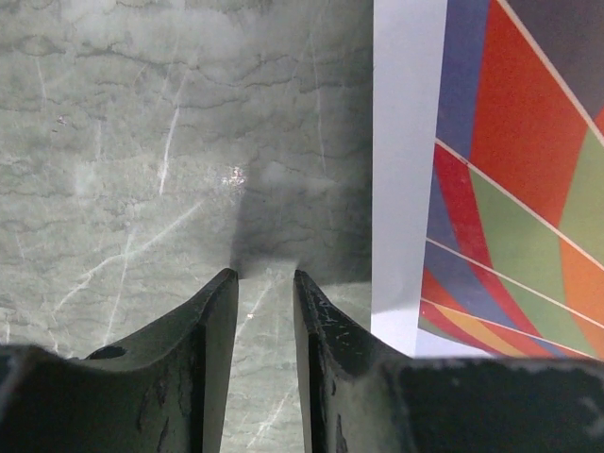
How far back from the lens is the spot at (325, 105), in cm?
11.7 cm.

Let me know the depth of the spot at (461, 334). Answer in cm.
14.9 cm.

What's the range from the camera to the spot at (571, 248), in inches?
5.0 in.

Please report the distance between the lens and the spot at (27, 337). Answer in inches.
7.3 in.

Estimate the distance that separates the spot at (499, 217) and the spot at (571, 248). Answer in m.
0.025 m.

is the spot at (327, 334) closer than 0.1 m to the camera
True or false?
True.

